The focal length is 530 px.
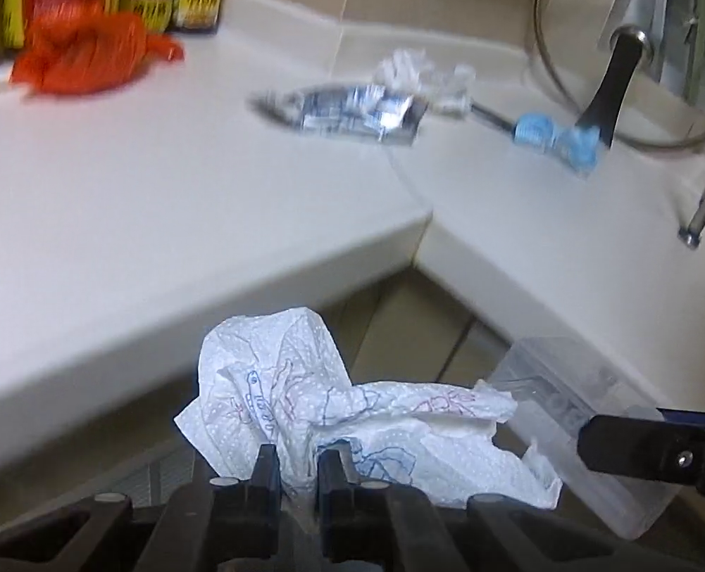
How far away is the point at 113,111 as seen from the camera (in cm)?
33.1

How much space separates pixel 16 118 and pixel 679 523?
1.676 feet

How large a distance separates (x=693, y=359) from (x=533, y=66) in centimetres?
62.3

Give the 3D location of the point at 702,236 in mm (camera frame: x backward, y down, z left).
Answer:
(-518, -66, -412)

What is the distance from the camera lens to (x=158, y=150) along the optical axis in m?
0.30

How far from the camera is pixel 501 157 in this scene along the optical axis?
0.45 m

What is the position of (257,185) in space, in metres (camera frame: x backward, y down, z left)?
(-0.294, -0.058, 0.053)

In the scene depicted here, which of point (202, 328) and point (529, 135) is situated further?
point (529, 135)

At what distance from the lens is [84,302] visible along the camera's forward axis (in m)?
0.19

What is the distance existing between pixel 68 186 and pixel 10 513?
0.18 metres

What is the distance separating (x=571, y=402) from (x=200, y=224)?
0.19 metres

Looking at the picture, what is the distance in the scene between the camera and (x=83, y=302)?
0.19 metres

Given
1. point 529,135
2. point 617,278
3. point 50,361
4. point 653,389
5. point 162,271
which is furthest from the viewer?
point 529,135

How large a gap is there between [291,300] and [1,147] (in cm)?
20.8

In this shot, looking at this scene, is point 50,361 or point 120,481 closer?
point 50,361

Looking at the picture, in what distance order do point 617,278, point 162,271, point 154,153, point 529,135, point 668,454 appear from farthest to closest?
1. point 529,135
2. point 617,278
3. point 154,153
4. point 162,271
5. point 668,454

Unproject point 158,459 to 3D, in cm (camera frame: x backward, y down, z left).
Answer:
(-30.1, 10.8, 12.1)

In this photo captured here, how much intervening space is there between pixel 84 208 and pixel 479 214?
241 millimetres

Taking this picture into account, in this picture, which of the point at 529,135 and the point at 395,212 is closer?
the point at 395,212

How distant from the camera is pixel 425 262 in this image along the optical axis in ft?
1.10

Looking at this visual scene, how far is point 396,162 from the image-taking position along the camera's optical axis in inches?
14.56

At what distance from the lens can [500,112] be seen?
59.1 centimetres

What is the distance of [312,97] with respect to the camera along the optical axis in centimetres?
36.7
